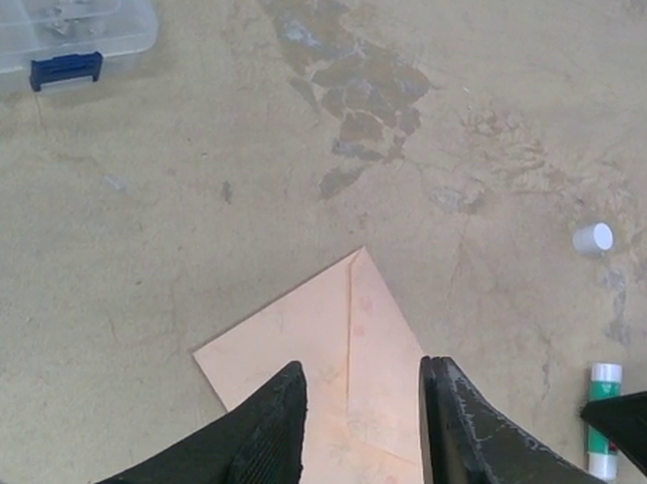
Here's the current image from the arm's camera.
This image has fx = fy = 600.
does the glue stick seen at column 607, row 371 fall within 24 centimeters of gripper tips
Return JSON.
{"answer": false}
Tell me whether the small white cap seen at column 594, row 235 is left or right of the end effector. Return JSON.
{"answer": "right"}
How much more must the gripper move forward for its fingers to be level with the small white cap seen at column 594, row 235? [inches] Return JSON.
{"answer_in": 8.7}
